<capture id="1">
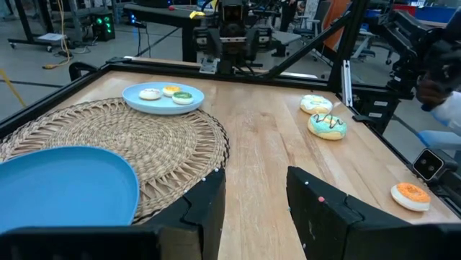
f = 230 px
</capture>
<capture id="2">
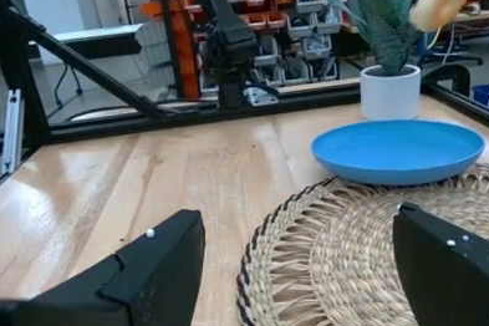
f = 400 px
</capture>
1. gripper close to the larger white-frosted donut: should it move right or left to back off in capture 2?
left
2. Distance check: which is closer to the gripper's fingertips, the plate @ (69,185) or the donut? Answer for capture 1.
the plate
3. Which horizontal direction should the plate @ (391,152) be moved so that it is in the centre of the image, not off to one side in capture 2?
left
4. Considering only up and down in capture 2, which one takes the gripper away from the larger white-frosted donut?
down
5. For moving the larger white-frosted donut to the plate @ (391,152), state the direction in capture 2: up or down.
down
